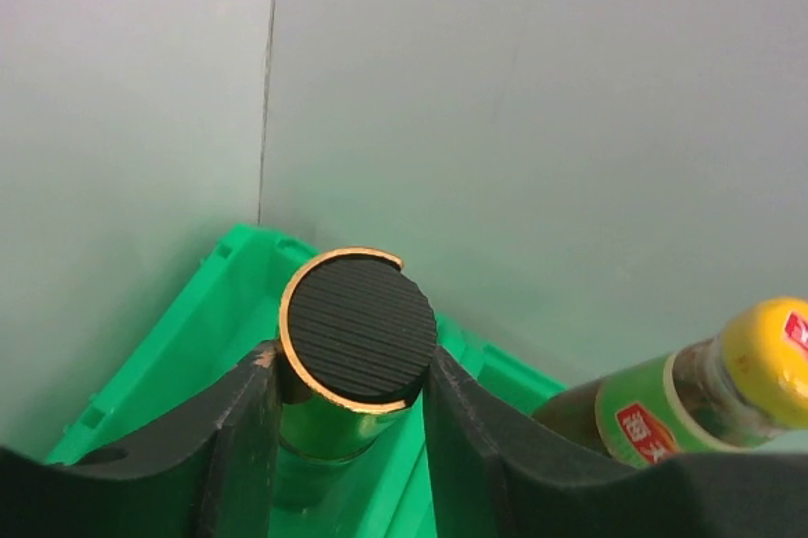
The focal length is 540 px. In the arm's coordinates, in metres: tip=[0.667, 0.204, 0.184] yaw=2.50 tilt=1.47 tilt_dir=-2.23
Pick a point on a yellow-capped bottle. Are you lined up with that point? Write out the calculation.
Yellow-capped bottle: pixel (727, 394)
Spot straight below the gripper: (351, 357)
Error right in the image ≈ 0.097 m
Error up in the image ≈ -0.011 m
Image right, in the arm's axes = (cos(yaw), sin(yaw)) = (cos(2.50), sin(2.50)) = (-0.801, 0.598)
Image up, in the arm's axes = (-sin(yaw), cos(yaw)) = (-0.598, -0.801)
Move = error right · image right + error up · image up = 0.097 · (-0.801, 0.598) + (-0.011) · (-0.598, -0.801) = (-0.071, 0.067) m
Target = tip + move = (0.667, 0.204) + (-0.071, 0.067) = (0.596, 0.271) m
Length of the move = √((-0.071)² + 0.067²) = 0.098 m
Lined up (within 0.02 m)? 0.098 ≥ 0.02, so no
